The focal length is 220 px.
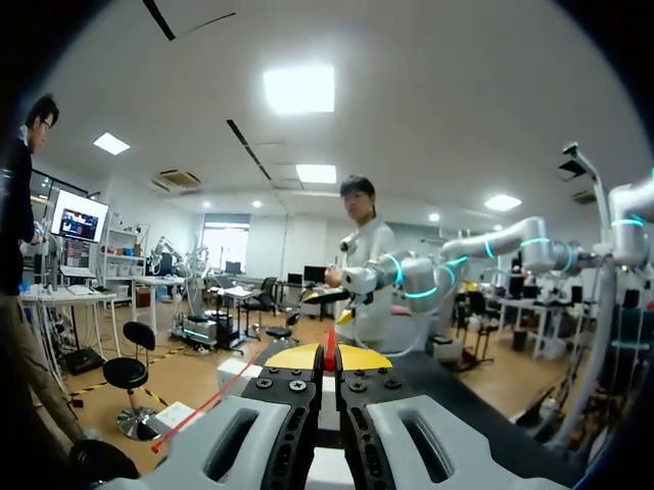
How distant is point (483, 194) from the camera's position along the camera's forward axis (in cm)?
329.1

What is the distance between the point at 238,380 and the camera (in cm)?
35.8

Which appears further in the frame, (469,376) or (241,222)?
(241,222)

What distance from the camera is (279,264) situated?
16.291 ft

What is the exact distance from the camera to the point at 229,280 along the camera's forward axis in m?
2.601

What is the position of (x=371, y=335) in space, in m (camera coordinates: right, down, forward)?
(0.201, 0.422, 1.030)

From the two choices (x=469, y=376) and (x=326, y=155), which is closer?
(x=469, y=376)

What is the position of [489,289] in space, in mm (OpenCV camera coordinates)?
(3568, 840, 3891)

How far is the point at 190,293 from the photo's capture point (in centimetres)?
238.5

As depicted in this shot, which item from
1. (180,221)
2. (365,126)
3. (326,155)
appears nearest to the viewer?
(365,126)

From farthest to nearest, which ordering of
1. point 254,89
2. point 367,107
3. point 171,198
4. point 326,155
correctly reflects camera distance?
point 171,198
point 326,155
point 367,107
point 254,89

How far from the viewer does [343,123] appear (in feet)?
6.695

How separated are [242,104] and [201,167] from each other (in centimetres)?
182.1

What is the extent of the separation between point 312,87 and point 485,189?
10.975 feet

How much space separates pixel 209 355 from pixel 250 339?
90.3cm

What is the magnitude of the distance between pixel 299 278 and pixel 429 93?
13.983 feet

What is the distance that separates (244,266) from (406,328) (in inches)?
165.27

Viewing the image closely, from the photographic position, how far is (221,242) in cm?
494.7

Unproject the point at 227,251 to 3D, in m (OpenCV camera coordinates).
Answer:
(-2.588, -0.015, 4.940)

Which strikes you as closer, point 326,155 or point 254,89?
point 254,89

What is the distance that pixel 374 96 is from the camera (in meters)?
1.580

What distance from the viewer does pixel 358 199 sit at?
1066 mm

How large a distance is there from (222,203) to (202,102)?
3.289m
